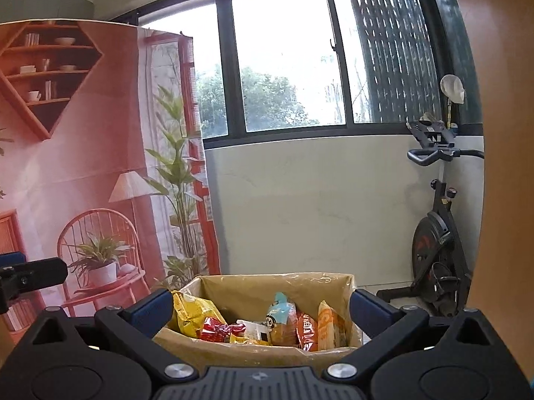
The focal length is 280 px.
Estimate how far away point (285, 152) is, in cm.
162.0
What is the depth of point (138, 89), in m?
1.122
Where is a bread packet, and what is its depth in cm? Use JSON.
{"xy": [281, 317], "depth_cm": 39.2}
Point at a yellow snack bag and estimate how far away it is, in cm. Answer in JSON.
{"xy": [192, 309], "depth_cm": 40.5}
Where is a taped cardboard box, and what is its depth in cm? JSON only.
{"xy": [246, 297], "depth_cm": 49.8}
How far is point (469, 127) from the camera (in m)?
1.242
